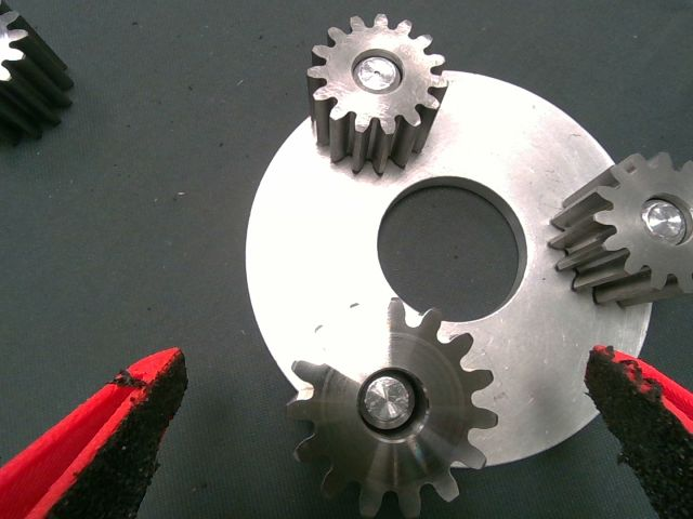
Operator: Can you tell if point (664, 190) is more than 0.3 meters away from the camera?
Robot: no
Operator: From where the camera sits, does point (349, 344) lie nearer than point (251, 180)?
Robot: yes
Operator: Between point (664, 190) and point (349, 344), how far is it in m?
Robot: About 0.100 meters apart.
